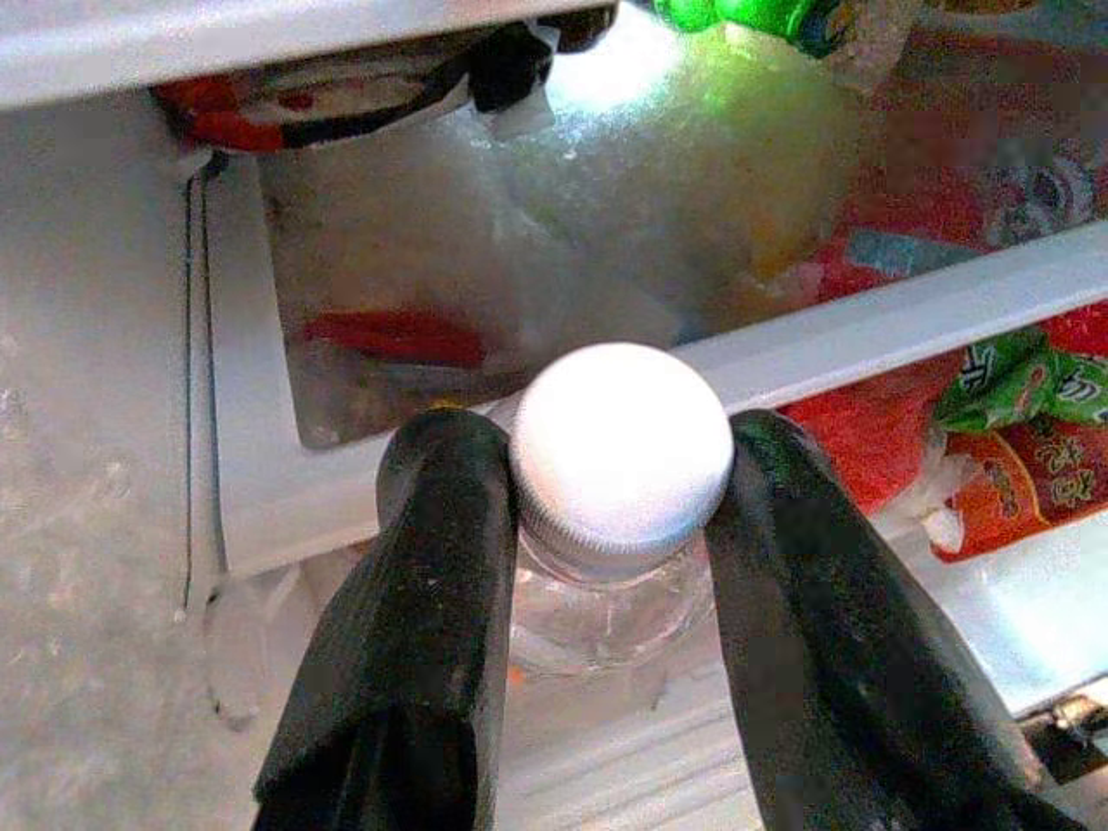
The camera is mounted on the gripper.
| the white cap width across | 2.8 centimetres |
